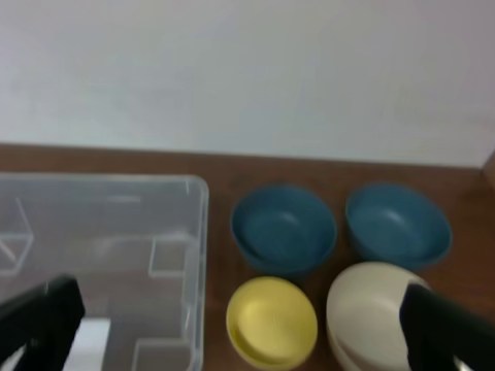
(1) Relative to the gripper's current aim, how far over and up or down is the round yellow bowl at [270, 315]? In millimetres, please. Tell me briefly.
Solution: It needs 48 mm right and 307 mm down.
